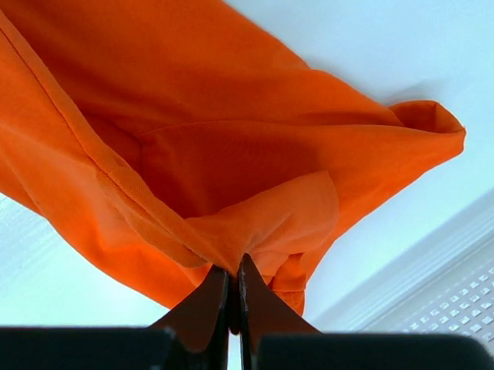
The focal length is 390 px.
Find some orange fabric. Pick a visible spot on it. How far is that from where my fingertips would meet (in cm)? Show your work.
Where the fingertips would meet: pixel (233, 258), depth ≈ 14.9 cm
Orange fabric: pixel (124, 104), depth ≈ 23.8 cm
Ahead = object depth - fingertip depth = 23.8 - 14.9 = 8.9 cm
Right of the fingertips ≈ -6.9 cm
Down from the fingertips ≈ -8.4 cm
Straight-line distance = √(ahead² + right² + down²) = √(8.9² + (-6.9)² + (-8.4)²) = 14.0 cm
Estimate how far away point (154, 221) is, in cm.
15.1
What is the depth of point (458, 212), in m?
0.328
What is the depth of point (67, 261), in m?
0.272
